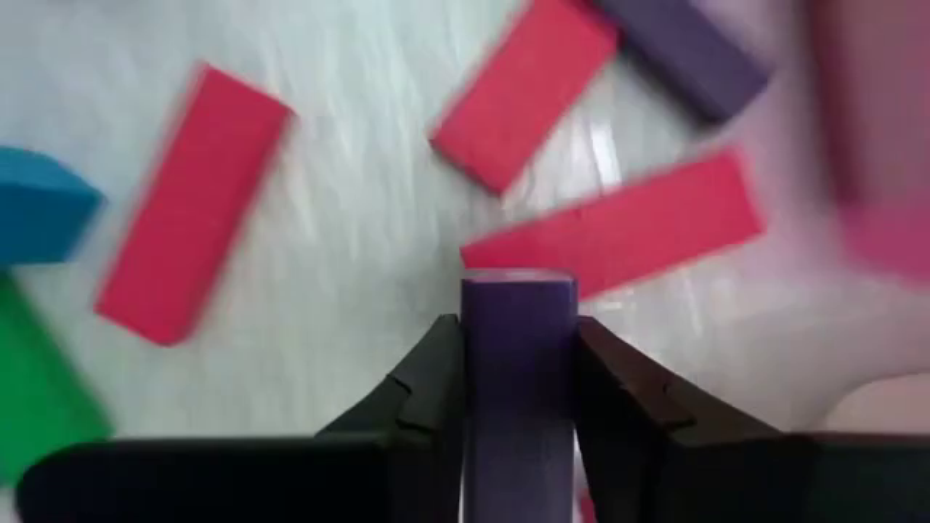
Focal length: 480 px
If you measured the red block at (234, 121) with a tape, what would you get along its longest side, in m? ~0.086 metres
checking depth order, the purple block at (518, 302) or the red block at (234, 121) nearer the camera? the purple block
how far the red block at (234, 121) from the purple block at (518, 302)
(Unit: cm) ~11.2 centimetres
